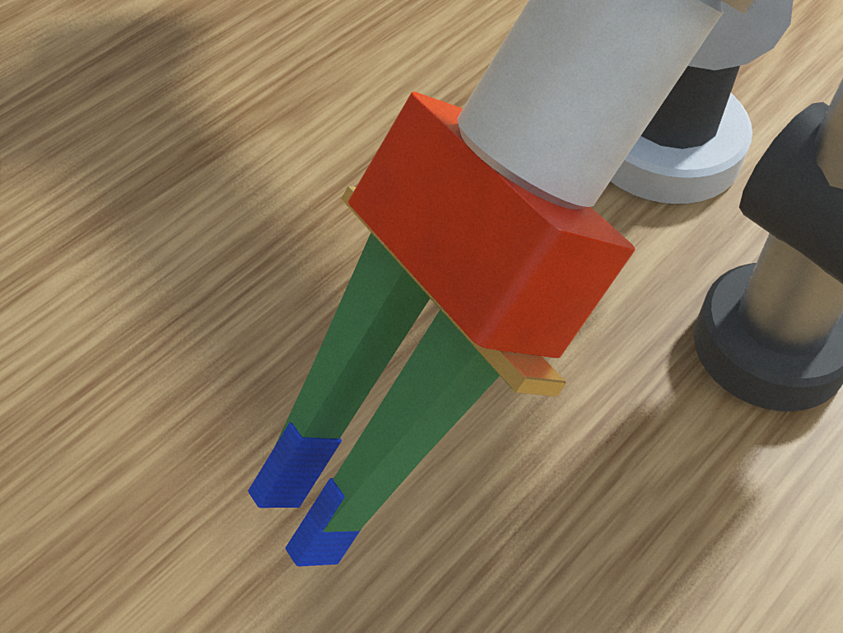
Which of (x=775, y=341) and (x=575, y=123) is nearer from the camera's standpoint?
(x=575, y=123)

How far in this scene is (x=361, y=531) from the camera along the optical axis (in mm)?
711

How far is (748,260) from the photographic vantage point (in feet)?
2.840

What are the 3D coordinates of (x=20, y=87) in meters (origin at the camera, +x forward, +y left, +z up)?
(0.926, 0.305, 0.174)

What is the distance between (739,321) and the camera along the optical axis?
0.784 metres

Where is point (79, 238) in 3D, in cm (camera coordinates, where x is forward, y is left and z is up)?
(83.6, 23.6, 5.4)

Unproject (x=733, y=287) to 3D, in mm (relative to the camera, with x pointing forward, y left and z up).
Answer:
(802, -207, 19)

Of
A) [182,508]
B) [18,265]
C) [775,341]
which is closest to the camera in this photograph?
[182,508]

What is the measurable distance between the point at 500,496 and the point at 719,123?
0.336 m

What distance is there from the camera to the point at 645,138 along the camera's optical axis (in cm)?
88.6

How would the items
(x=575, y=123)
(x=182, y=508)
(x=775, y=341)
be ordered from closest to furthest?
(x=575, y=123), (x=182, y=508), (x=775, y=341)

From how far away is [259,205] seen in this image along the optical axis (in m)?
0.867

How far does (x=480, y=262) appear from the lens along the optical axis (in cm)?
34.5

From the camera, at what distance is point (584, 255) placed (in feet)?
1.124

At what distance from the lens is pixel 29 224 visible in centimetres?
84.1

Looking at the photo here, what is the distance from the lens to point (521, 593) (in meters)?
0.693

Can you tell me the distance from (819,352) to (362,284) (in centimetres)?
46.8

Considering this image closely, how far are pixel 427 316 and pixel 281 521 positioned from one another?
0.179 meters

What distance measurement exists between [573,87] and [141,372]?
500 mm

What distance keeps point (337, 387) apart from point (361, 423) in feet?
1.182

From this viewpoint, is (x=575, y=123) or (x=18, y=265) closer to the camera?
(x=575, y=123)

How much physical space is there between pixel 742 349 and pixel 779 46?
0.365 metres

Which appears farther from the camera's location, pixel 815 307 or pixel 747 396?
pixel 747 396
